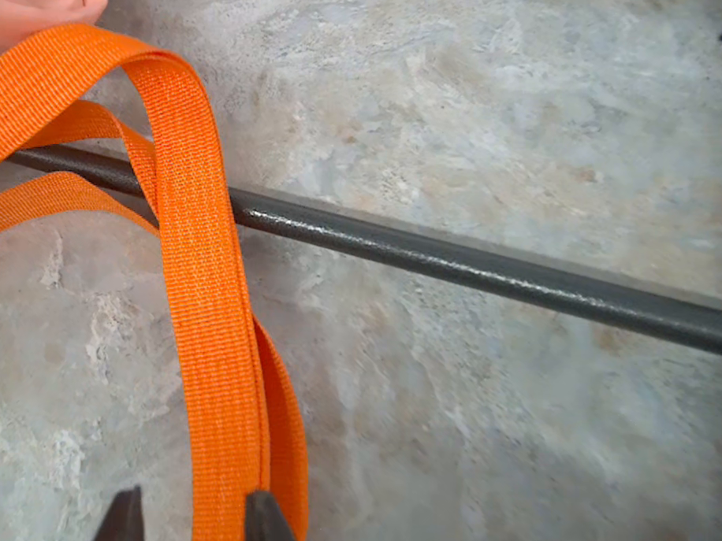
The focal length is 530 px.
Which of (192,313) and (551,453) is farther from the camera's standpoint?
(551,453)

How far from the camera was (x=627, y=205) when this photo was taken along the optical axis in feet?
0.820

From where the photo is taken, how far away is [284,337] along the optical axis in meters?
0.206

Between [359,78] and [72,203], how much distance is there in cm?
14.9

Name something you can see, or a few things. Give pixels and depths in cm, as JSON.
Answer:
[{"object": "strap", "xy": [200, 278], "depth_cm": 16.5}]

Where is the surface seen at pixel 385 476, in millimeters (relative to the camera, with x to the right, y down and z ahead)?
(5, 63, 192)

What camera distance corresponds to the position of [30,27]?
0.507ft

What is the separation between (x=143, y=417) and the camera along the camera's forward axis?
0.185 metres

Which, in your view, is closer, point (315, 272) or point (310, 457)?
point (310, 457)

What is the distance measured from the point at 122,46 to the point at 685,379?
21.8 centimetres

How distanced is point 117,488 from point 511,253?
0.557 ft

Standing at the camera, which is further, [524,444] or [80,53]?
[524,444]

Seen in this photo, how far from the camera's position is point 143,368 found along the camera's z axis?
19.2cm

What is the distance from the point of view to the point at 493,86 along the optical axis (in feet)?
0.884

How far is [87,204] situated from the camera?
211 mm

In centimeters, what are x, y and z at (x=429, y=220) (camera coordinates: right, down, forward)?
(2.5, -2.0, 23.5)

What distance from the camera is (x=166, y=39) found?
260 millimetres

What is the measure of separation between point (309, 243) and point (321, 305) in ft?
0.076
